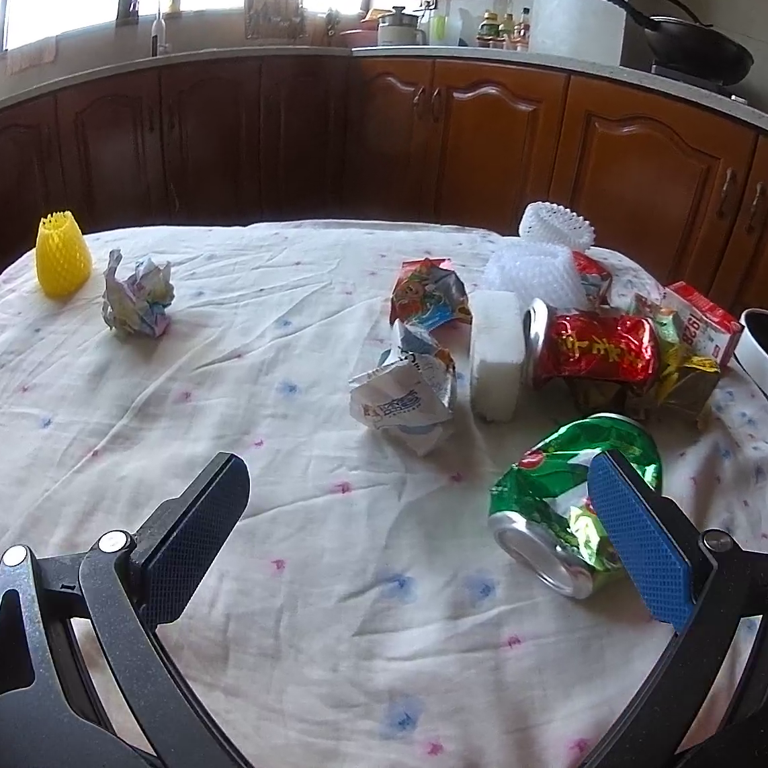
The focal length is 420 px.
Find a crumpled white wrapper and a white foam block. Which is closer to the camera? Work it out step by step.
Crumpled white wrapper: pixel (406, 395), depth ≈ 20.0 cm
White foam block: pixel (496, 357), depth ≈ 22.0 cm
Compare the depths: 20.0 < 22.0
Answer: crumpled white wrapper
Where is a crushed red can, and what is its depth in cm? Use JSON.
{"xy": [596, 351], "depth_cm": 23.2}
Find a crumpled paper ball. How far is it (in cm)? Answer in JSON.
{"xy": [138, 301], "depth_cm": 25.9}
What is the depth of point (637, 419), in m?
0.249
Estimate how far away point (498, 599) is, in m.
0.152
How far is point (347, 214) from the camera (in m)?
1.600
